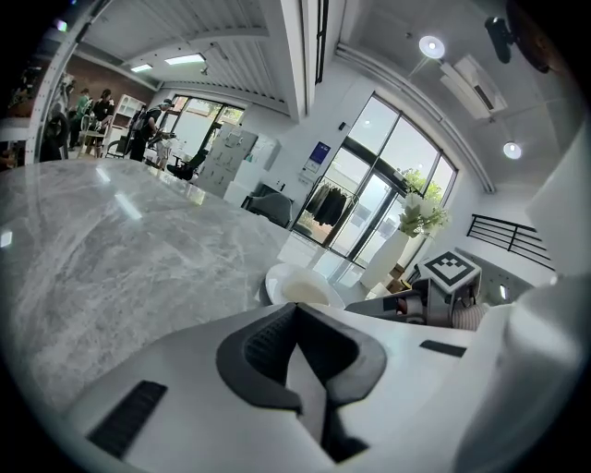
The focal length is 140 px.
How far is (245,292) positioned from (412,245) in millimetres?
4819

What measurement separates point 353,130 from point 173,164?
4.482m

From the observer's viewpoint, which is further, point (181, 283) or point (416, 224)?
point (416, 224)

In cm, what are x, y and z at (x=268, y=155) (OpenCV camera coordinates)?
(-54.4, -163.2, 256.2)

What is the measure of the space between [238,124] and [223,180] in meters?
1.368

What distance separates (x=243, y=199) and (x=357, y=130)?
123.24 inches

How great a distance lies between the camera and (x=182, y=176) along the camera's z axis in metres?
2.555

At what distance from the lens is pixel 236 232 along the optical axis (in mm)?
320

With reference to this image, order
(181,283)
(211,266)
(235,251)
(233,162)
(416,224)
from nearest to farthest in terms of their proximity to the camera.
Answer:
1. (181,283)
2. (211,266)
3. (235,251)
4. (416,224)
5. (233,162)

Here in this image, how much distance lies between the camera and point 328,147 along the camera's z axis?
273.9cm

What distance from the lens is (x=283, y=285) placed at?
237mm

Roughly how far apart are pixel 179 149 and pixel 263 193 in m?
2.985

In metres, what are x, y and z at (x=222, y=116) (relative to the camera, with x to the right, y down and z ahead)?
(-2.011, -3.299, 2.884)

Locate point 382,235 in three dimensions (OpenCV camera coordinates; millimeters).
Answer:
(2398, -41, 3478)

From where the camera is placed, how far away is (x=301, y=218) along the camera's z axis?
3.390 m

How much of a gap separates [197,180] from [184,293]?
3563 millimetres

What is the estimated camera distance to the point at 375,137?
2.760 meters

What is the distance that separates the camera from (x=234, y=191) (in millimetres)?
2588

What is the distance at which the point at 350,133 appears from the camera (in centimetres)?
277.7

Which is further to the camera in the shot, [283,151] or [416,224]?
[283,151]

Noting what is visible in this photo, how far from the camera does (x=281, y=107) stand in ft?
8.156

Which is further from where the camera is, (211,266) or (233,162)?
(233,162)

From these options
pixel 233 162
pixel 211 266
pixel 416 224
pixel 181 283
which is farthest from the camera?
pixel 233 162
